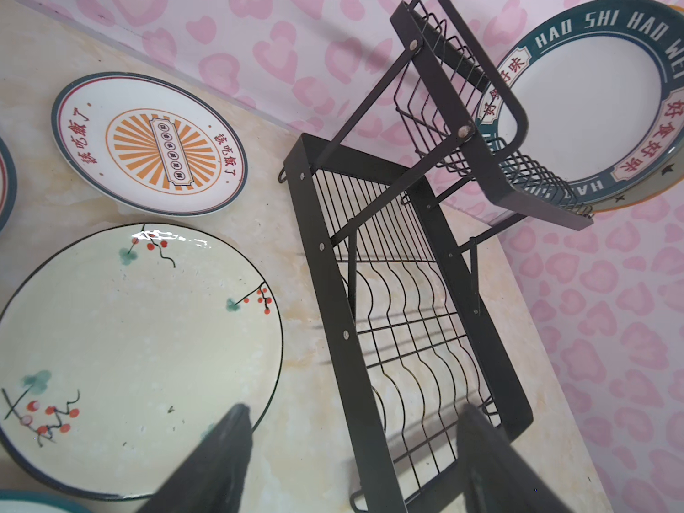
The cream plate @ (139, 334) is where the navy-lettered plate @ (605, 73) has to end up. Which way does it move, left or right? left
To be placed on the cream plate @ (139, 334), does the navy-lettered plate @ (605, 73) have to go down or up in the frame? down
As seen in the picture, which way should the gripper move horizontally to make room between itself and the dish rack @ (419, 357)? left
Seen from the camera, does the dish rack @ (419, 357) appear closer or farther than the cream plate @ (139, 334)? farther
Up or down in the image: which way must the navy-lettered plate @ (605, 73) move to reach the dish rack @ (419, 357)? down
